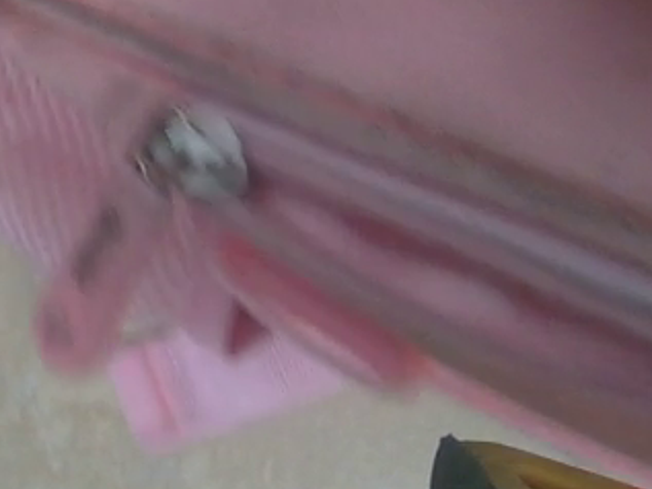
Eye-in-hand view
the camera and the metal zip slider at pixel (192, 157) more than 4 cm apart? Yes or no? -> Yes
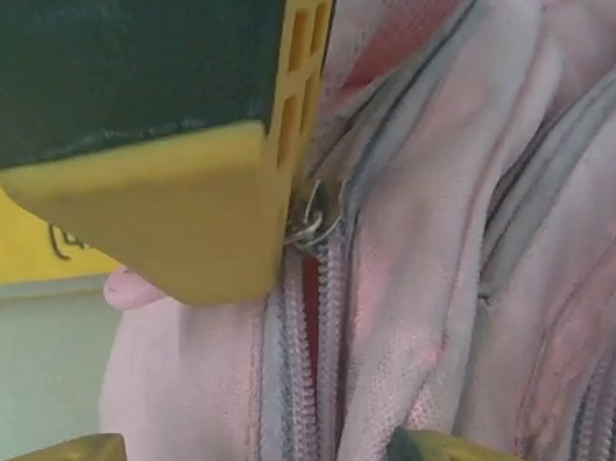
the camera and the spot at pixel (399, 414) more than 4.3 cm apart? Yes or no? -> Yes
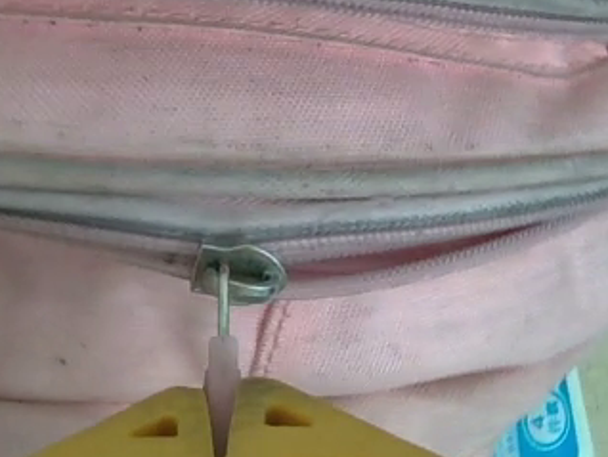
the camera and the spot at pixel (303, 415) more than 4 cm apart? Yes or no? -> Yes
